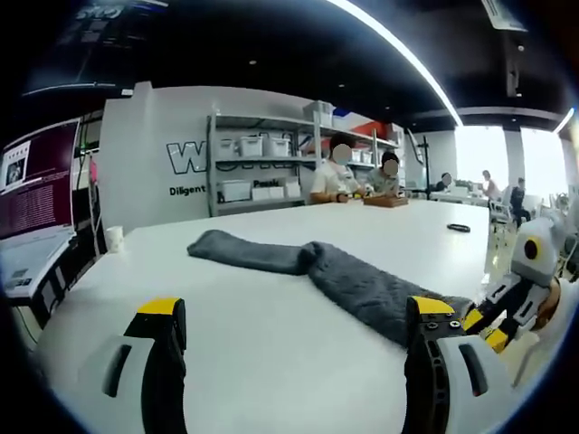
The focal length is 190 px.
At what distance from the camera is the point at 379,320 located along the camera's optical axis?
0.205 m

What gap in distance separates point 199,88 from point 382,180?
9.715 ft

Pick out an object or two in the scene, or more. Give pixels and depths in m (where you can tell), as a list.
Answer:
- white desk (271, 316): 0.250 m
- paper cup (114, 240)
- wooden tray (385, 201): 1.237 m

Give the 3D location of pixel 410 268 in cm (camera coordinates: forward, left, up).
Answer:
(35.3, -25.7, -11.5)

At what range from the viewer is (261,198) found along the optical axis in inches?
100.69

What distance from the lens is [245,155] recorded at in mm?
2196

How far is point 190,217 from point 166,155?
97.0 centimetres

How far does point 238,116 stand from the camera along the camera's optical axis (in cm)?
208.2

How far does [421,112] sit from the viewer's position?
3618 millimetres

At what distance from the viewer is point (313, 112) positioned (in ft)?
8.443

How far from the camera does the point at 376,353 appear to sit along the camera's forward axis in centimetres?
16.2

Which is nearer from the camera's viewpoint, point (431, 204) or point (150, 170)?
point (431, 204)

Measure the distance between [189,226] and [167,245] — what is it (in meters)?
0.317

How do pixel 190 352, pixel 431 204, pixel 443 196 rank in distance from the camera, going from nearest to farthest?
pixel 190 352 → pixel 431 204 → pixel 443 196

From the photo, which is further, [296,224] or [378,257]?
[296,224]

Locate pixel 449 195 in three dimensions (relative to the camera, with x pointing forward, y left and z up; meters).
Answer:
(2.341, -2.539, 0.339)

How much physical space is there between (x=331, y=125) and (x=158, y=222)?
3.072 m

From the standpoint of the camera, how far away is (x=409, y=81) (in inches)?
94.47
